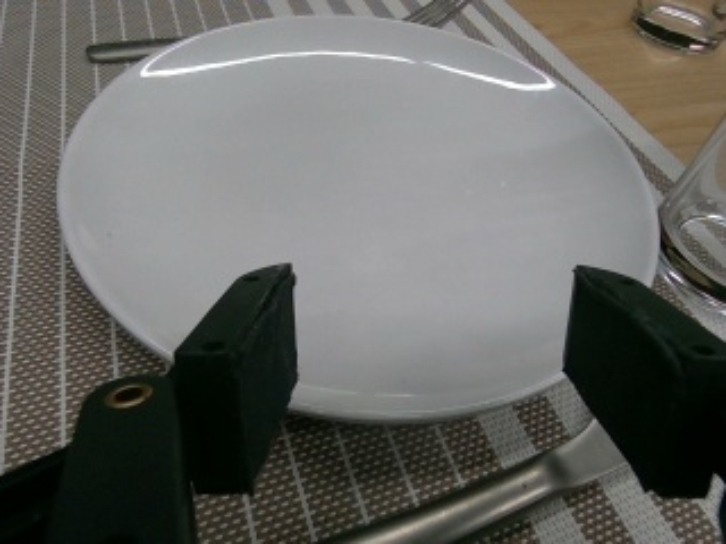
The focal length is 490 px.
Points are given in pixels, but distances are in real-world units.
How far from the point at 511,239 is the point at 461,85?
0.302ft

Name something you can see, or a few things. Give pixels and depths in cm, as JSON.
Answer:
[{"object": "knife", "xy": [536, 477], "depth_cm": 12.0}, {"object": "plate", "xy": [357, 205], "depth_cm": 17.6}]

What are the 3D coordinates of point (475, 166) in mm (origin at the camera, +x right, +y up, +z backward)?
(45, 42, -196)

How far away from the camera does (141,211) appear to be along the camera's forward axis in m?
0.161

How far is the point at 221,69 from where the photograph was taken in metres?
0.209

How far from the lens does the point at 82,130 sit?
0.166 metres

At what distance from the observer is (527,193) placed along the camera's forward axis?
18.7 centimetres

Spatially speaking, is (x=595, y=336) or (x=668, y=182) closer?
(x=595, y=336)

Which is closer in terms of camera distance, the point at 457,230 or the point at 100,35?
the point at 457,230

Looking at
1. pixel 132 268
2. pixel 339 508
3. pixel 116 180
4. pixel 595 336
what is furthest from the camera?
pixel 116 180

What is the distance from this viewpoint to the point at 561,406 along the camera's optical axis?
0.456 feet

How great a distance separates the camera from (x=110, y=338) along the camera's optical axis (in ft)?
0.461

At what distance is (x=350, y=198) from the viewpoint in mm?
178

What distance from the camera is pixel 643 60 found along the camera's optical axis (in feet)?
0.926

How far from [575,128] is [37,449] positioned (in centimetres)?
21.3

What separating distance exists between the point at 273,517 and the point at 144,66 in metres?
0.170

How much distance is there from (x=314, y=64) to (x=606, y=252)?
0.149 m

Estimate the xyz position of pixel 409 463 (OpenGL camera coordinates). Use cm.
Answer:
(1.2, -4.9, -12.6)
